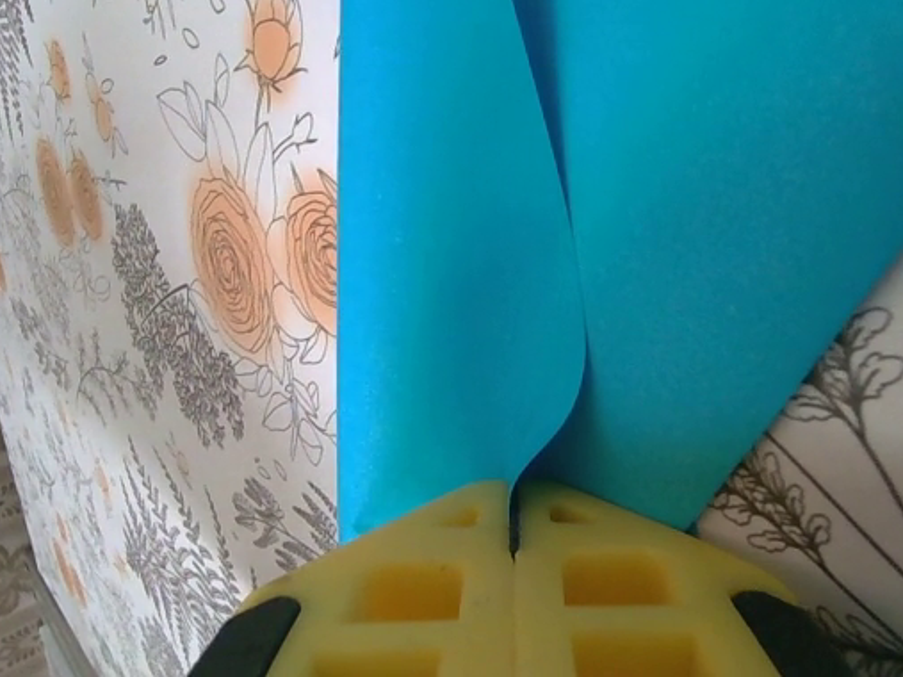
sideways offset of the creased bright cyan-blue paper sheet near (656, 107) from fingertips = right: 1.3 cm
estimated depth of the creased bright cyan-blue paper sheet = 6.5 cm
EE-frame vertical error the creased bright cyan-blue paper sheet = up: 5.6 cm
